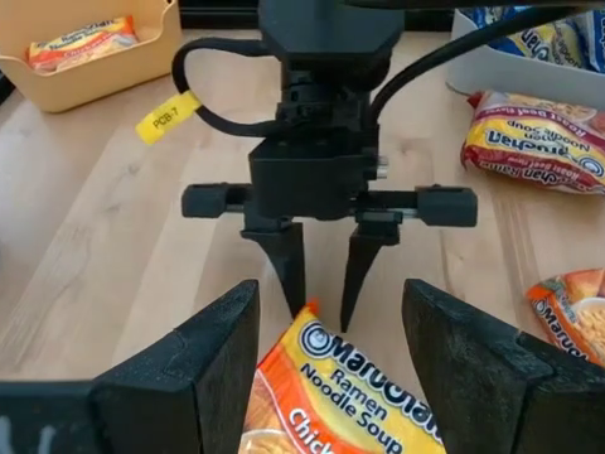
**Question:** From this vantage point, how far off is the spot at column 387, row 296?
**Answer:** 30.2 centimetres

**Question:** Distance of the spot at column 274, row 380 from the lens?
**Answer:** 23.5 centimetres

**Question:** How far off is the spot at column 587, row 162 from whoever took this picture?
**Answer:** 33.4 centimetres

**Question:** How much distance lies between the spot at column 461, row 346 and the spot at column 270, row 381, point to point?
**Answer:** 17.9 centimetres

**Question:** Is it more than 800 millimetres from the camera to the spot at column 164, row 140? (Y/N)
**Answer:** N

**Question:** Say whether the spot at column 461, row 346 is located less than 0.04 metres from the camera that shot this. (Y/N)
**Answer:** N

